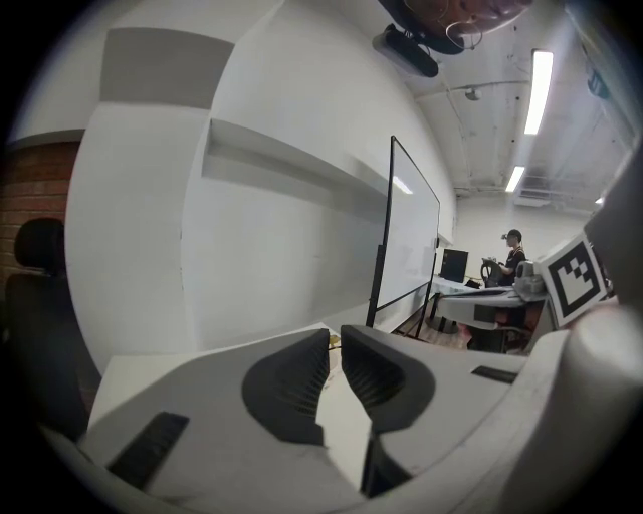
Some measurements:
Pick the nearer of pixel column 264, row 230 and pixel column 203, row 201. Answer in a sentence.

The nearer one is pixel column 203, row 201.

what is distance of pixel column 271, row 236 to the camera
Answer in a sentence.

Pixel column 271, row 236 sits about 0.615 m away.

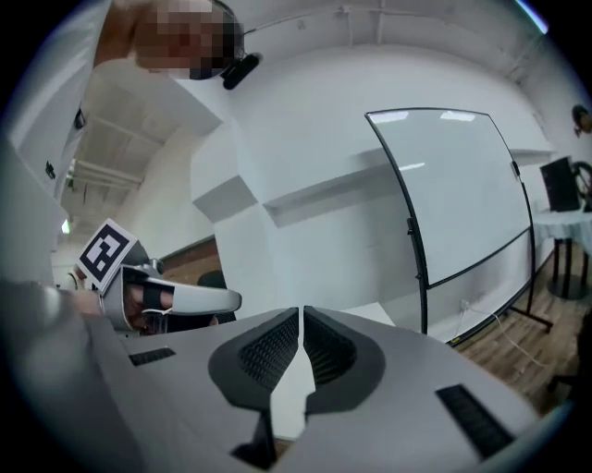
Pick the nearer of pixel column 217, row 306 and pixel column 302, row 182. Answer in a sentence.

The nearer one is pixel column 217, row 306.

what is distance of pixel column 240, row 200 to the camera
Answer in a sentence.

Pixel column 240, row 200 sits about 0.752 m away.

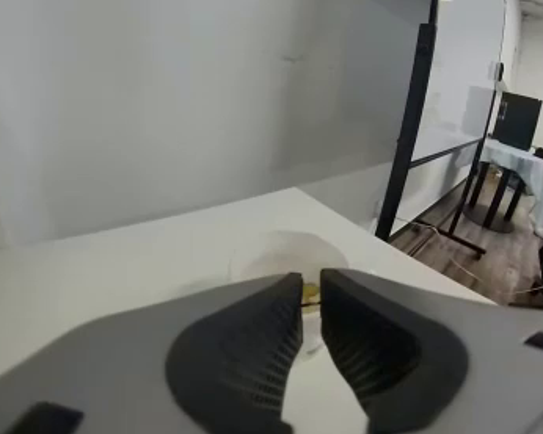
Pick the nearer of pixel column 468, row 185 and pixel column 305, row 32. Answer in a sentence.

The nearer one is pixel column 305, row 32.

what is distance of pixel column 206, row 165 to the camera
Answer in a sentence.

Pixel column 206, row 165 sits about 0.529 m away.

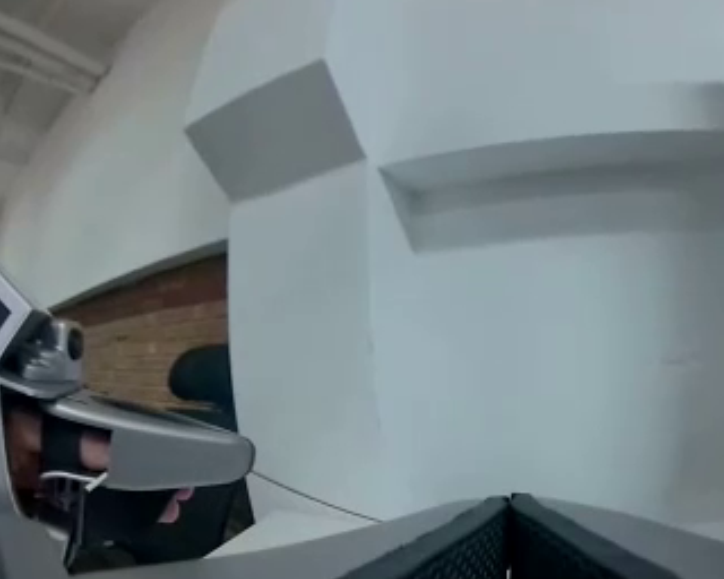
Pick the nearer of pixel column 229, row 209 and pixel column 417, row 168. Answer in a sentence.

The nearer one is pixel column 417, row 168.

what is distance of pixel column 369, row 324 to the camera
Answer in a sentence.

Pixel column 369, row 324 sits about 0.620 m away.

